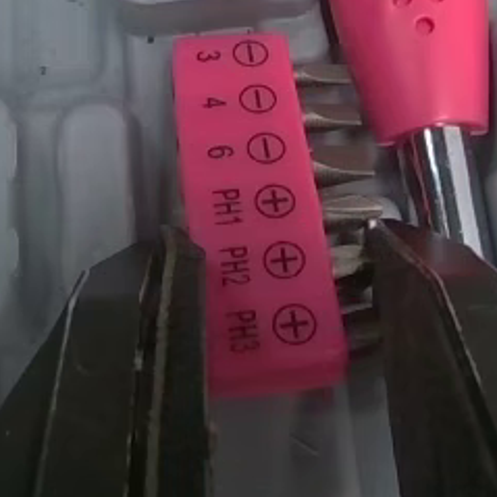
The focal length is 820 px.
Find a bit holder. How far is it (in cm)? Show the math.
Location: (254, 171)
Opposite edges: (225, 31), (282, 394)
Size in pixels = sqrt((282 - 225)^2 + (394 - 31)^2) = 367 px
Real size ≈ 4.8 cm
Distance = focal length * real size / size in pixels = 820 * 4.8 / 367 = 10.7 cm
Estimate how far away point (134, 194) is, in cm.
11.1
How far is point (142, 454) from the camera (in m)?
0.061
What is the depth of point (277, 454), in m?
0.099
